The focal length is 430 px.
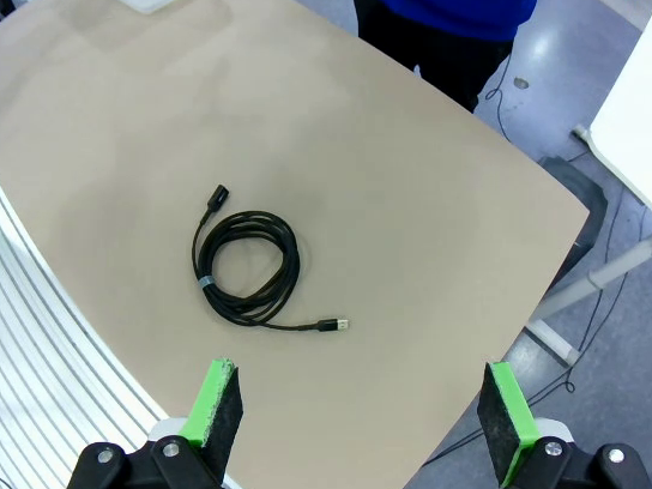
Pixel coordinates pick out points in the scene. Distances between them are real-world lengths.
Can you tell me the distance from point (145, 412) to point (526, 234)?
0.602 metres

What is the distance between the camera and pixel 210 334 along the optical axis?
490 mm

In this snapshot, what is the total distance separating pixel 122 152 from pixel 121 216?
10.4 cm

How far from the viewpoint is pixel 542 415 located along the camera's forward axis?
129.9cm

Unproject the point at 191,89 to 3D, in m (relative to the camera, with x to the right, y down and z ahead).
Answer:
(-0.210, -0.241, 0.630)

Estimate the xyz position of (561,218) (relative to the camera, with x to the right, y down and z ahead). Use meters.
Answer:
(0.343, -0.040, 0.576)

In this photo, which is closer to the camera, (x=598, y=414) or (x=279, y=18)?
(x=279, y=18)

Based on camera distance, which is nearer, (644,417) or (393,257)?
(393,257)

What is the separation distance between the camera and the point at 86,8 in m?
0.720

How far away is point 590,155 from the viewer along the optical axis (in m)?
1.738

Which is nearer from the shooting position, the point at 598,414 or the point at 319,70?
the point at 319,70

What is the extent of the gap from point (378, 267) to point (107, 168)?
1.327ft

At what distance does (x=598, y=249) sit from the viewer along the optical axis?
156.2cm

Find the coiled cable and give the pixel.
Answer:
(247, 266)

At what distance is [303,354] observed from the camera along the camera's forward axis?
48.7 centimetres

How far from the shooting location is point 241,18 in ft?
2.298

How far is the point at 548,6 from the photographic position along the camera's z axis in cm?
218.5

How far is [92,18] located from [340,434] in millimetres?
857
